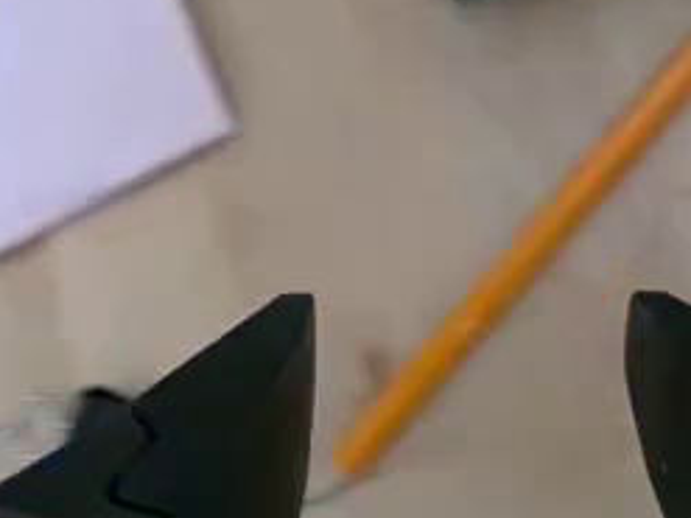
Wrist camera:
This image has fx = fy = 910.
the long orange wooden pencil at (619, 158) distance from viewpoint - 18cm.
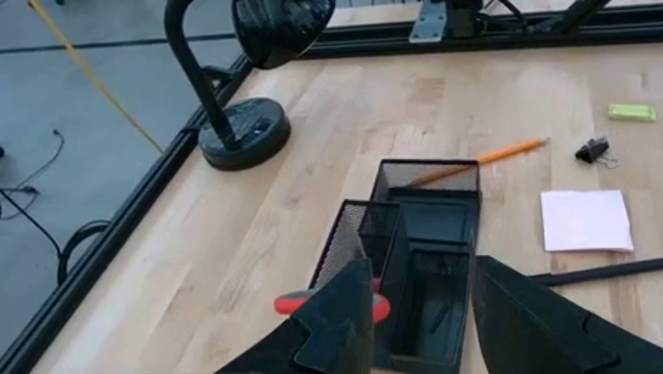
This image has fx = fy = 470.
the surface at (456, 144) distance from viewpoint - 55cm.
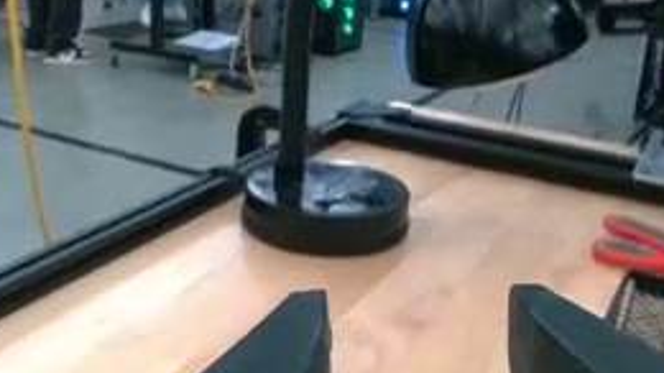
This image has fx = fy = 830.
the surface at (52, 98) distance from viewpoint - 408cm.
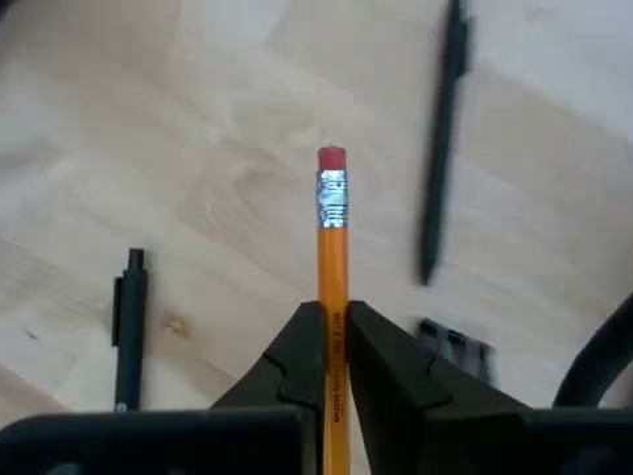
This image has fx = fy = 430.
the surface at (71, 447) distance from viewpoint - 3cm.
